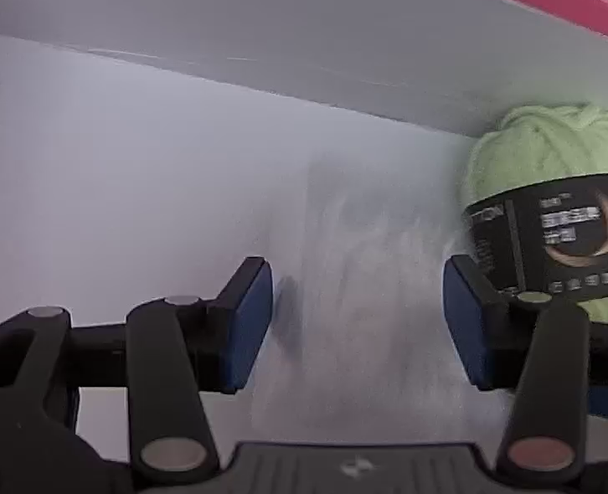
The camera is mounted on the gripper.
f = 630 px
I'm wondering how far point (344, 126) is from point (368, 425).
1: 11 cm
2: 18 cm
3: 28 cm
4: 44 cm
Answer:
1
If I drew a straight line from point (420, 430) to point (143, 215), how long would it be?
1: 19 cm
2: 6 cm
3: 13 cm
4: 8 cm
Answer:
3
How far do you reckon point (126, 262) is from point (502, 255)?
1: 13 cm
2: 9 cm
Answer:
1
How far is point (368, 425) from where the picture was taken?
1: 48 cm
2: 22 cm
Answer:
2
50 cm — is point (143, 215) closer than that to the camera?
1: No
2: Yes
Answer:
2
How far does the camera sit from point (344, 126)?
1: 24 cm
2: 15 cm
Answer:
1
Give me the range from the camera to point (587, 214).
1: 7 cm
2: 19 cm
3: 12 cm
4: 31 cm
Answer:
2
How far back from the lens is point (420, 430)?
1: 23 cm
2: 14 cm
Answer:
1
